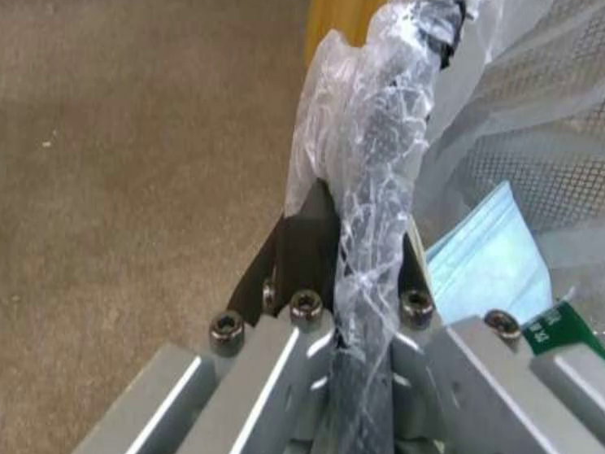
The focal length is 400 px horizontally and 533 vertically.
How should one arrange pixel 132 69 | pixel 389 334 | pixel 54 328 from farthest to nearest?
pixel 132 69, pixel 54 328, pixel 389 334

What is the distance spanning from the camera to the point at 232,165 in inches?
25.44

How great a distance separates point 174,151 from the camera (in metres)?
0.64

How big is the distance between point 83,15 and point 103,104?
8.74 inches

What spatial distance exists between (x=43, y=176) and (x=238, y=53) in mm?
399

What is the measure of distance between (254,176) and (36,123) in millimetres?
353

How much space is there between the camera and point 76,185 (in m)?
0.57

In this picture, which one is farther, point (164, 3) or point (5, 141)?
point (164, 3)

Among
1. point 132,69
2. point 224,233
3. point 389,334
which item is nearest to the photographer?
point 389,334

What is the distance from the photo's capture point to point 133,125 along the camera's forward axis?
2.136 ft

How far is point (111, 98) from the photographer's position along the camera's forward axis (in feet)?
2.21

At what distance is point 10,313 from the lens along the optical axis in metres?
0.47

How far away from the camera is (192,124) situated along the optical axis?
0.68 metres

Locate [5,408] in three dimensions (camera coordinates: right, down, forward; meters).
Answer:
(-0.317, 0.145, 0.417)

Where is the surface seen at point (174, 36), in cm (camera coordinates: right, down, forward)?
(-26.1, -29.1, 79.3)

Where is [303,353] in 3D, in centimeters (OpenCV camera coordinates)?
(0.0, 2.2, 9.1)

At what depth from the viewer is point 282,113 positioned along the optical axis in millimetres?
731

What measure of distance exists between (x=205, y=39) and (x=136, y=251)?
0.41m

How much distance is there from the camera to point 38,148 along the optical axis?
0.59m

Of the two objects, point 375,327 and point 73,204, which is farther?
point 73,204

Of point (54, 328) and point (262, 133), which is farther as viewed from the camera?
point (262, 133)

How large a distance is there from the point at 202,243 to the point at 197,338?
0.11 meters

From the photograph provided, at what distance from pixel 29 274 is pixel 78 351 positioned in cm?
11.1
